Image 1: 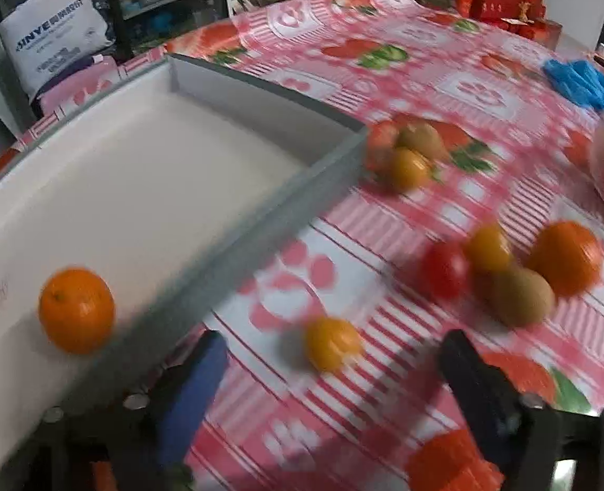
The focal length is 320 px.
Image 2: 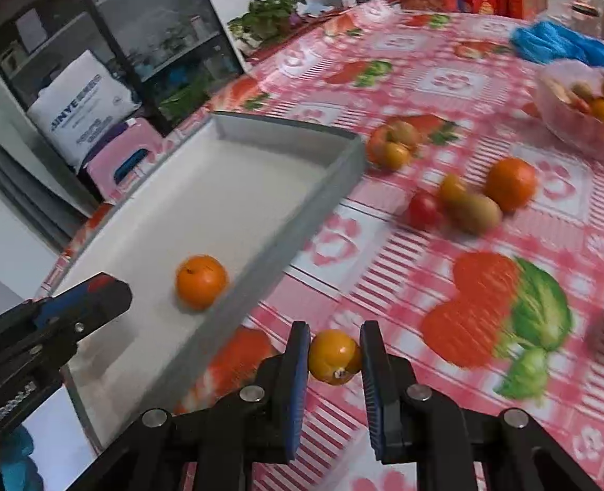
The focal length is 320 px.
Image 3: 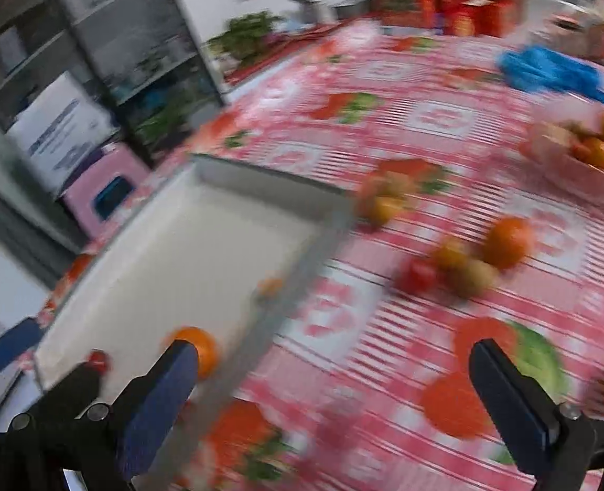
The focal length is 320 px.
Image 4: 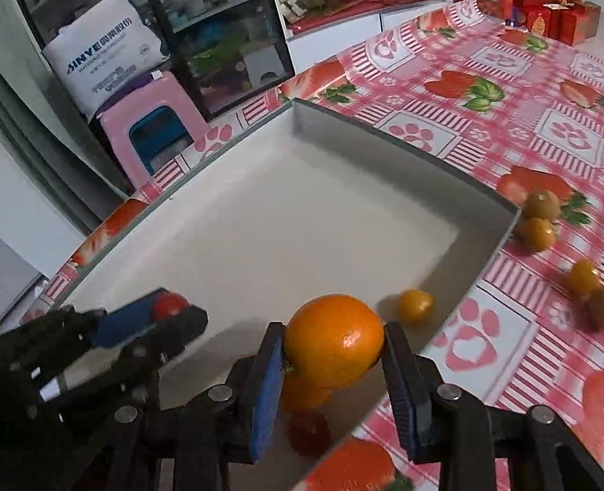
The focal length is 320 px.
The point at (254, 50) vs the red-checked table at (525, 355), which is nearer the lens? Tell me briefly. The red-checked table at (525, 355) is closest.
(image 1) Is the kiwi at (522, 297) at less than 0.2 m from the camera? Yep.
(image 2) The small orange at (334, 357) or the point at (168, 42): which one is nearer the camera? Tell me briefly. That would be the small orange at (334, 357).
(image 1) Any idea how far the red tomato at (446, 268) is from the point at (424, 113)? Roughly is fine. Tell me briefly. About 0.15 m.
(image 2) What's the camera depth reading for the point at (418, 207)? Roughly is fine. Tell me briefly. 0.20 m, roughly.
